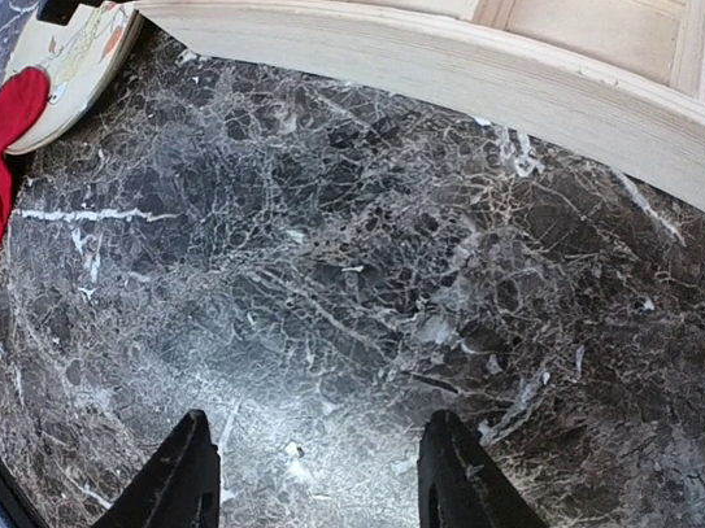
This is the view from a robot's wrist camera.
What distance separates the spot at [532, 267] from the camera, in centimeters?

14.8cm.

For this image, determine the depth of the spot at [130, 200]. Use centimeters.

22.5cm.

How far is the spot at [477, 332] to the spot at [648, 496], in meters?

0.091m.

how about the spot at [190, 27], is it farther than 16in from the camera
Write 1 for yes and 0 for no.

0

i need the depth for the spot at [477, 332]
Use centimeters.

15.2cm.

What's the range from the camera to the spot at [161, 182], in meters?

0.217m.

